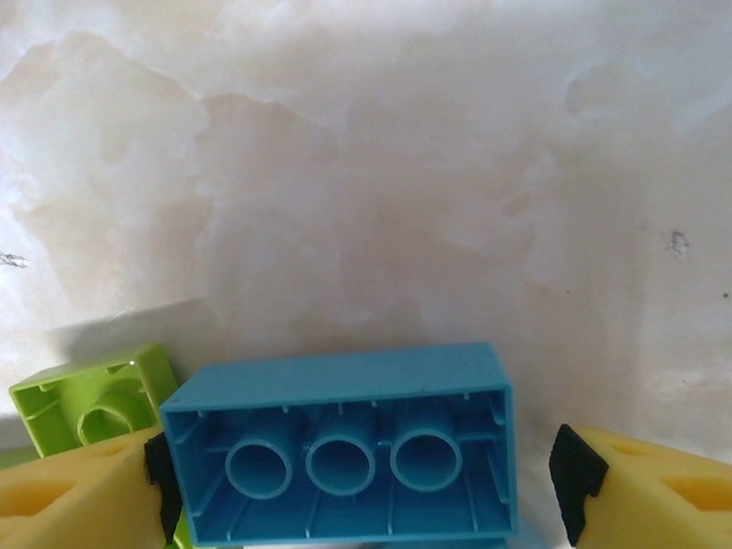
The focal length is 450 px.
Where along the depth axis is pixel (518, 151), counting from the camera? Use a full sentence.
=> From where the picture was taken, pixel (518, 151) is about 0.089 m away.
Where along the depth axis is the lime brick at pixel (93, 405), counting from the camera? Use a full sentence.
=> From where the picture was taken, the lime brick at pixel (93, 405) is about 0.097 m away.
Where along the depth axis is the upturned blue brick at pixel (344, 452), counting from the camera? Use a full sentence.
=> From where the picture was taken, the upturned blue brick at pixel (344, 452) is about 0.084 m away.
Where along the depth axis is pixel (416, 432), counting from the camera? Use a full sentence.
=> From where the picture was taken, pixel (416, 432) is about 0.076 m away.
Where along the depth axis is pixel (326, 415), counting from the camera? Use a full sentence.
=> From where the picture was taken, pixel (326, 415) is about 0.083 m away.
Where along the depth axis is pixel (406, 173), counting from the camera? Use a full sentence.
=> From where the picture was taken, pixel (406, 173) is about 0.092 m away.
Not the pixel distance, the real one: how far is the upturned blue brick at pixel (344, 452) from the lime brick at pixel (93, 405)? Use a full sentence.
=> The real-world distance between the upturned blue brick at pixel (344, 452) and the lime brick at pixel (93, 405) is approximately 0.057 m.
From where this photo was taken, how far away is pixel (329, 491)? Use a full sentence.
=> Pixel (329, 491) sits 0.079 m from the camera.
